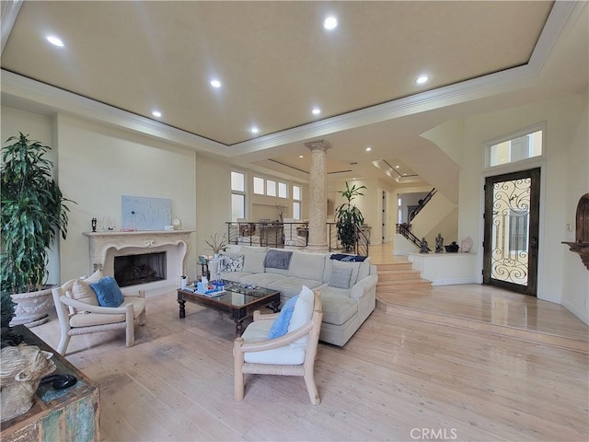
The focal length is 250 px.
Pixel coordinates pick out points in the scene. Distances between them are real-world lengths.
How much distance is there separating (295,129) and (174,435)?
536cm

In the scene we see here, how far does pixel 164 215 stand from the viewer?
5797 mm

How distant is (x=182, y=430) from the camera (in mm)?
1858

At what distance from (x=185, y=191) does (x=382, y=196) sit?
8186 millimetres

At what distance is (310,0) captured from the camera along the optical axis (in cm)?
239

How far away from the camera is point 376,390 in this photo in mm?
2281

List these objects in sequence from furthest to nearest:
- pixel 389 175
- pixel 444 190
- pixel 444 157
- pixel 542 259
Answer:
pixel 389 175, pixel 444 190, pixel 444 157, pixel 542 259

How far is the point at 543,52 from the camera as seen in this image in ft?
9.60

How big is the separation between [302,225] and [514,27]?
6.07 metres

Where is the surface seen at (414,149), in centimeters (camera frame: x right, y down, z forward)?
(308, -183, 632)

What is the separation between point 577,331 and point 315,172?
4.75m

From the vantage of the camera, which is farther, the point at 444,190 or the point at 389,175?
the point at 389,175

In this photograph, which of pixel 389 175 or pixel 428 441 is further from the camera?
pixel 389 175

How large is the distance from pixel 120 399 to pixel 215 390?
2.68ft

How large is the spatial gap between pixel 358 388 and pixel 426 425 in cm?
59

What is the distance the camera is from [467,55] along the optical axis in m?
3.15

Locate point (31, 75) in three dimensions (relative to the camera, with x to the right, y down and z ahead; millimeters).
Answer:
(-3932, -2183, 3686)

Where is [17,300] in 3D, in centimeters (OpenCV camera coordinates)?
(-406, 117, 362)

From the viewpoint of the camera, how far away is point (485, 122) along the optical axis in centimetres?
550

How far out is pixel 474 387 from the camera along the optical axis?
232 centimetres

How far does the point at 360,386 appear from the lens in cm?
234

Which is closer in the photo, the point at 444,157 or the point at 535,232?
the point at 535,232

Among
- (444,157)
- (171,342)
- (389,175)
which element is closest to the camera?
(171,342)
